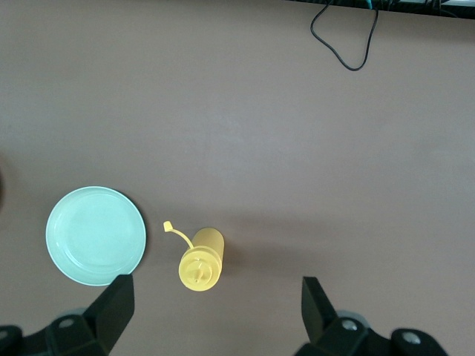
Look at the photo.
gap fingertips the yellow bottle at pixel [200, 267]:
259 mm
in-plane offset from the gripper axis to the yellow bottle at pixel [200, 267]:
left by 42 mm, down by 94 mm
